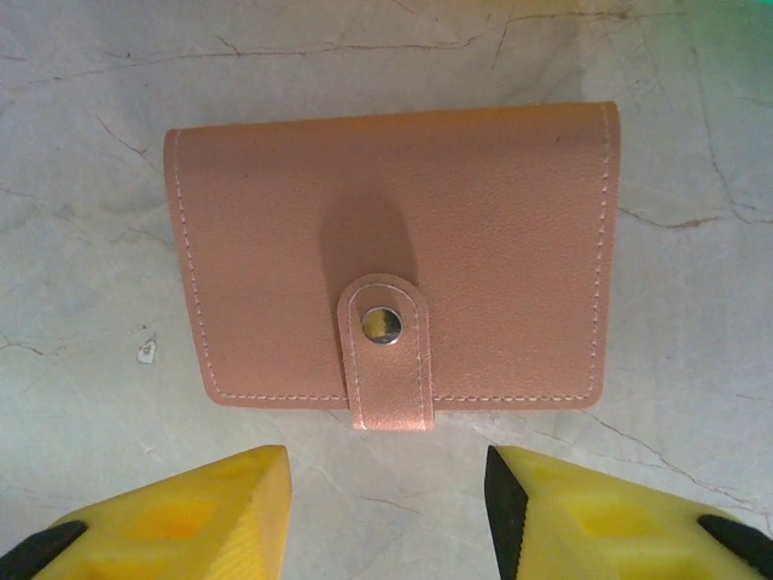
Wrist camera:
A gripper closing on the strap needs an opening of about 2.2 centimetres.
Relative to the camera, the card holder sits at a depth of 11.0 centimetres.
The camera is separated from the strap by 11.6 centimetres.
